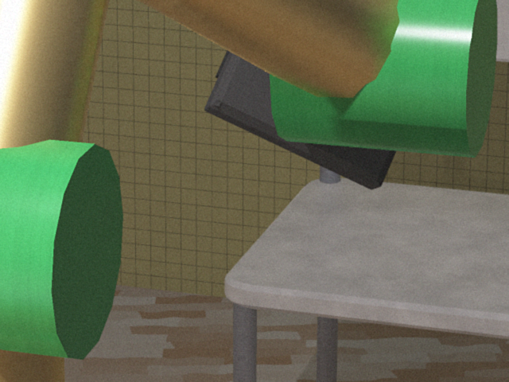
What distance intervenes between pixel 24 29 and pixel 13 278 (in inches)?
3.99

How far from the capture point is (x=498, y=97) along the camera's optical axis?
360.3 cm

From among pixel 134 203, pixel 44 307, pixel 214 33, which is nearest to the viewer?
pixel 44 307

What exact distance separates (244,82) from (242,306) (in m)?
1.48

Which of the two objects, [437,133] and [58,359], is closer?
[58,359]

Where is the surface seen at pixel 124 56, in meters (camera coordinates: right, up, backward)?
(-0.215, 0.222, -3.770)

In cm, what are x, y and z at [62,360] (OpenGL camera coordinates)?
(-7.6, -6.7, -89.7)

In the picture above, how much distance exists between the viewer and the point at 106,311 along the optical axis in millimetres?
900

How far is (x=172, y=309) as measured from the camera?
3.80 meters

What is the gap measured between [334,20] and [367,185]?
0.22m

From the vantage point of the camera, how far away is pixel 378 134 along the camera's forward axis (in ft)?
3.41

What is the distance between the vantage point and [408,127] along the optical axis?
40.54 inches

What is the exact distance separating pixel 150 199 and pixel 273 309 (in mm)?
1219

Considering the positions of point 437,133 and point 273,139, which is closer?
point 437,133

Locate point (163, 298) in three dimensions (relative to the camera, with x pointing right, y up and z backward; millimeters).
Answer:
(-154, -182, -3846)

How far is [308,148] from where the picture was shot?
3.903 feet

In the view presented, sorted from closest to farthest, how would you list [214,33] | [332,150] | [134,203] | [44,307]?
[44,307], [214,33], [332,150], [134,203]

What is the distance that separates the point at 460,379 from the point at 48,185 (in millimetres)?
2737

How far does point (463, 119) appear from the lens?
1.02 meters

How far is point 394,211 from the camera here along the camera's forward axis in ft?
9.47

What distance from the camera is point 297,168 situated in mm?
3741

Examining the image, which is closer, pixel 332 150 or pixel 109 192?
pixel 109 192

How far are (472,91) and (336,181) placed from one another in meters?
1.96
